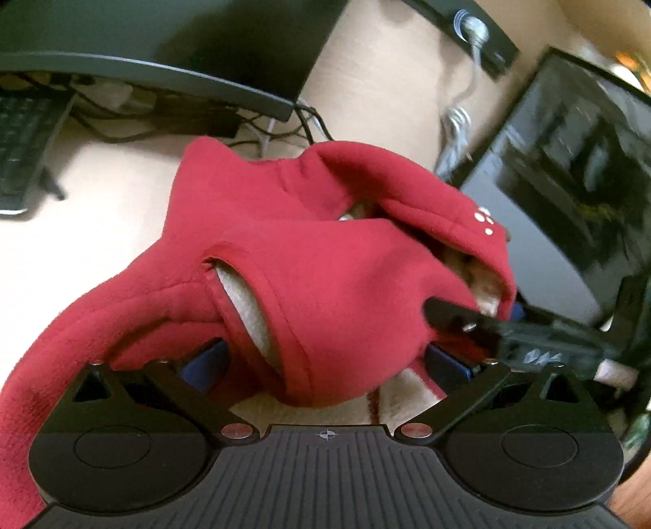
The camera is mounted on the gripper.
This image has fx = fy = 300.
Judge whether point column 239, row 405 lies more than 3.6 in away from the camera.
yes
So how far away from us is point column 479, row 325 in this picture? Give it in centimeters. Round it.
15 cm
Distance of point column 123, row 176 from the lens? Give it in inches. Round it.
8 in
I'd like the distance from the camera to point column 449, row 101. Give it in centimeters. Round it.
43 cm
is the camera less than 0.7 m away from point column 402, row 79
yes
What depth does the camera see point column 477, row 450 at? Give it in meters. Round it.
0.05 m
